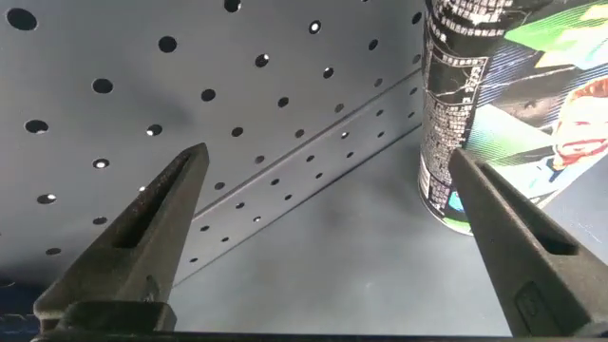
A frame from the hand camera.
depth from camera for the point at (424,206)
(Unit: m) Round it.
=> About 0.19 m.
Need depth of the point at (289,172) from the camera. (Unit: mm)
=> About 183 mm.
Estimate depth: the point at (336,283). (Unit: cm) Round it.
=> About 18 cm.
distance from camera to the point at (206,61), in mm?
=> About 110 mm.
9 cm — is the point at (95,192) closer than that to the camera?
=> No.
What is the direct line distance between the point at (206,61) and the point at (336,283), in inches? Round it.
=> About 5 in.
